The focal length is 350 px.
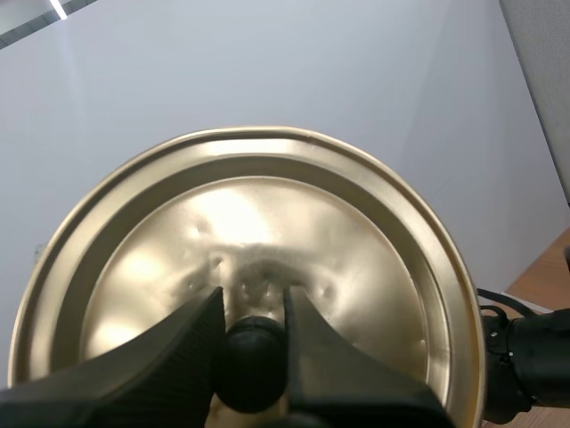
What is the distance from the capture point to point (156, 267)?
136mm

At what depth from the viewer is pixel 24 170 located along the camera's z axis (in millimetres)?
389

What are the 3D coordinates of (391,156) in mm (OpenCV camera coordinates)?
(165, -94, 573)

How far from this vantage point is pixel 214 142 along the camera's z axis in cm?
13.8

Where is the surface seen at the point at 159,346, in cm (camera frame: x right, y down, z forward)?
(-2.9, 2.9, 7.6)

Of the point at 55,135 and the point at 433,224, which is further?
the point at 55,135

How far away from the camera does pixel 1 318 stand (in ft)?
1.325

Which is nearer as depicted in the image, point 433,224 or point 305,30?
point 433,224

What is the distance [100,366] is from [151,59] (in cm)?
44.1

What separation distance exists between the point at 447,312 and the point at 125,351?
111 millimetres

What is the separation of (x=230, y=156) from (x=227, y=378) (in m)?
0.079

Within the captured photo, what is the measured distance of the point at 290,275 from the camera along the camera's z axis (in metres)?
0.136

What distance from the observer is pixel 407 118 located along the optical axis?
57.6 cm

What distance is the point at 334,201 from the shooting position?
0.462ft

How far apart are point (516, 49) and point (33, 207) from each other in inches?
32.92

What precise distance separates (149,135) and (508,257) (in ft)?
2.337

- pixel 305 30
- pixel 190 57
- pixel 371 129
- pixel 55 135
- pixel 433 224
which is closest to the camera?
pixel 433 224

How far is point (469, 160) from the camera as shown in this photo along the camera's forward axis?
63.8 cm

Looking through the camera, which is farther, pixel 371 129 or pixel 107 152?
pixel 371 129

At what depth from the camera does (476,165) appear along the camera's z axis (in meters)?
0.645

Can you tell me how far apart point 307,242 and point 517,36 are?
29.33 inches

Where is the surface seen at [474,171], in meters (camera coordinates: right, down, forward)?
(0.343, -0.078, 0.646)

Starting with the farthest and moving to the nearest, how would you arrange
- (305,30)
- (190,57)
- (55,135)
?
(305,30), (190,57), (55,135)
